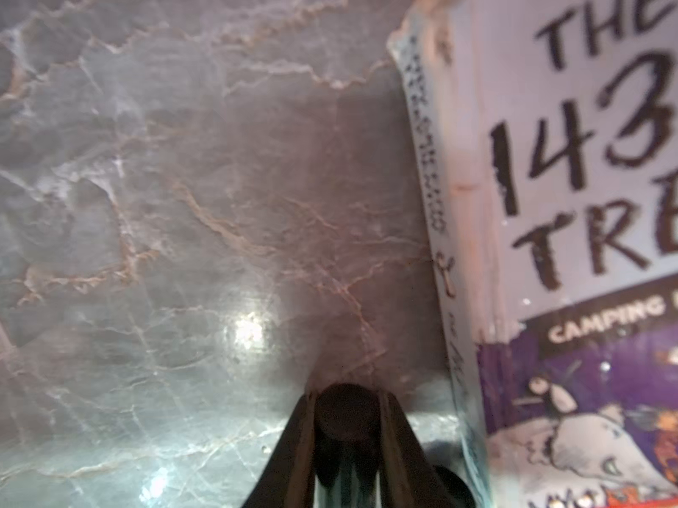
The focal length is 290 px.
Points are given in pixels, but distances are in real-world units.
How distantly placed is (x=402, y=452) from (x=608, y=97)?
0.259 feet

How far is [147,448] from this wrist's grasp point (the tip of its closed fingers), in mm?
72

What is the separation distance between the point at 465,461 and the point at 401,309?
6.0 cm

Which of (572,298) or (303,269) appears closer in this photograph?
(572,298)

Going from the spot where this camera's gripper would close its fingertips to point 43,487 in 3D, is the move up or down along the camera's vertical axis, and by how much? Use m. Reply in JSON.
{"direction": "down", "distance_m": 0.032}

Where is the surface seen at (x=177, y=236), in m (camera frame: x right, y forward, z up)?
(-0.045, 0.081, 0.005)

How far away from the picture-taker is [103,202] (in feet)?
0.256

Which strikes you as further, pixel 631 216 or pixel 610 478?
pixel 610 478

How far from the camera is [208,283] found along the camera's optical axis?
0.085 meters

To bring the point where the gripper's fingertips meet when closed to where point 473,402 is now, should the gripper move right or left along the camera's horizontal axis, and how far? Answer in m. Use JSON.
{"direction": "right", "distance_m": 0.034}

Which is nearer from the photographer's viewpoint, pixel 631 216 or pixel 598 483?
pixel 631 216

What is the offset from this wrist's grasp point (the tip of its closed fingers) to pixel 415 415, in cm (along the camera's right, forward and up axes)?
(2.4, 0.3, -0.3)

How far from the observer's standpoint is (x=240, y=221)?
7.9 centimetres

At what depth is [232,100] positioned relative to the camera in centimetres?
7.0

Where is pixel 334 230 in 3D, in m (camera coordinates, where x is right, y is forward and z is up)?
(-0.001, 0.080, 0.006)

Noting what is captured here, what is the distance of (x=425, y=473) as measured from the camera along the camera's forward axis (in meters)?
0.062

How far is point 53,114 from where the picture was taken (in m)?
0.072

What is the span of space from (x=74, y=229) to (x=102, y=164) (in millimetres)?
20

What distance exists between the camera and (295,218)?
0.079m

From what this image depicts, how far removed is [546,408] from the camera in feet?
0.232

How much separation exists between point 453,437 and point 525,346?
0.054 m

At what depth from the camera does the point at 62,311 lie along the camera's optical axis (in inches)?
3.45

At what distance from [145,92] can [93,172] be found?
0.025 meters

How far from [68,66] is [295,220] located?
6.3 centimetres

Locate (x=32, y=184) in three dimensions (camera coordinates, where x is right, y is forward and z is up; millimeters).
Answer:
(-81, 77, 17)
